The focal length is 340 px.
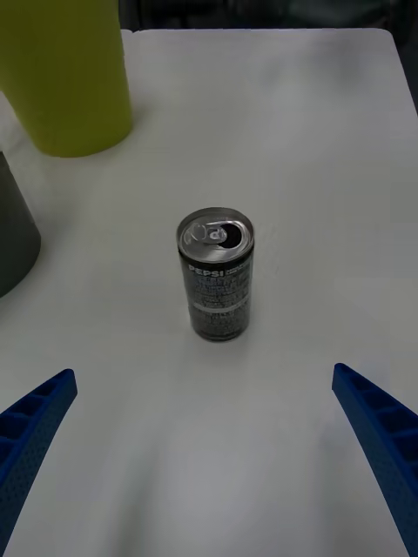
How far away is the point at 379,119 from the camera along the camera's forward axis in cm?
50.6

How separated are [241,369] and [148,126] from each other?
1.400ft

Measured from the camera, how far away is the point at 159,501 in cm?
22.1

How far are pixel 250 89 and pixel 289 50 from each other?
0.20m

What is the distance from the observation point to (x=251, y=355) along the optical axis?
281mm

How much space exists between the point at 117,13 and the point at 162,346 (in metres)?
0.42

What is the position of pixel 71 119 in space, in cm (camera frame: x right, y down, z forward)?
(-18.1, -21.4, 45.2)

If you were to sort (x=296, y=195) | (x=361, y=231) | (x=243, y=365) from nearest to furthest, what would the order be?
(x=243, y=365) → (x=361, y=231) → (x=296, y=195)

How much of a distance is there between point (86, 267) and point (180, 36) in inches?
28.42

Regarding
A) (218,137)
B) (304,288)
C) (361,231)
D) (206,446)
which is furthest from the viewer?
(218,137)

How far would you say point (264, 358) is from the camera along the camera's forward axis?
279 mm

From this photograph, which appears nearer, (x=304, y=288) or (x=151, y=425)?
(x=151, y=425)

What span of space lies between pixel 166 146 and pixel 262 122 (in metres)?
0.15

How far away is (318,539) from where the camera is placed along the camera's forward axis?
0.20 metres

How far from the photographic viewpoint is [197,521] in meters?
0.21

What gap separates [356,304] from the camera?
30.6 cm

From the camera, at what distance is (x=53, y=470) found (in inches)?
9.34

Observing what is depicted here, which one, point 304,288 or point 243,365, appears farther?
point 304,288

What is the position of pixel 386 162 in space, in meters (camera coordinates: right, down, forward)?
(0.230, -0.152, 0.438)

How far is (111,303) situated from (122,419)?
111mm

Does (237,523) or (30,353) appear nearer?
(237,523)

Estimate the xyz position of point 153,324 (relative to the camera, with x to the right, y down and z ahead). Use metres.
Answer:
(-0.048, 0.039, 0.306)

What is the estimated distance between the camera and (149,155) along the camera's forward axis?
0.48 m
